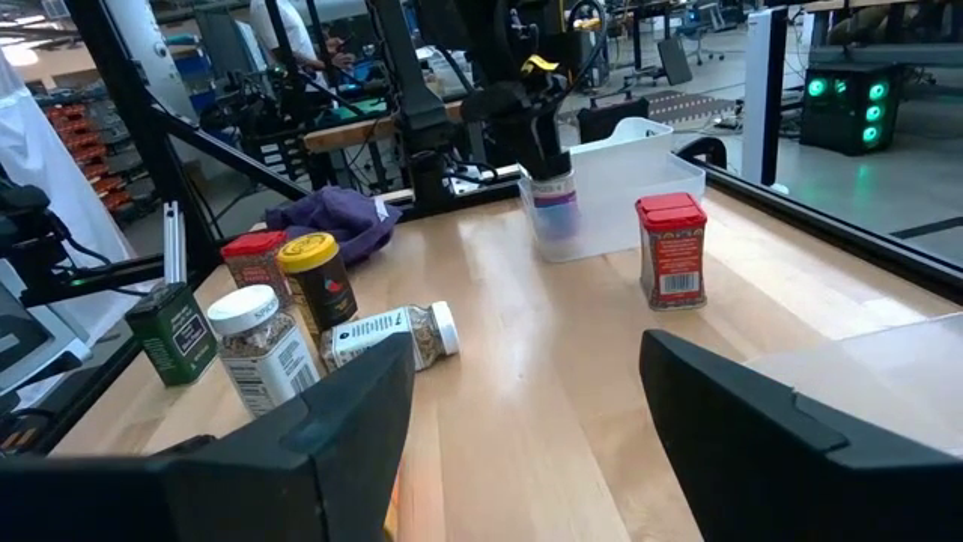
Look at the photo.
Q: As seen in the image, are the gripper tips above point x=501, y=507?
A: yes
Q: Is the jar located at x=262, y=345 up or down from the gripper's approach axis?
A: down
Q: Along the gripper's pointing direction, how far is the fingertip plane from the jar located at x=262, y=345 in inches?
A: about 7.8 inches
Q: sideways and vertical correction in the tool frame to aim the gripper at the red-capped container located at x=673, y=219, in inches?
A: right 5.5 inches / down 1.7 inches
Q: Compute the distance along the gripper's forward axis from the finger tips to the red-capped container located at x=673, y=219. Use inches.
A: about 10.9 inches
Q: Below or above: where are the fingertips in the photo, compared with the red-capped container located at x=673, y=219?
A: below
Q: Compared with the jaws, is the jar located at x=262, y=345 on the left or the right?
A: left
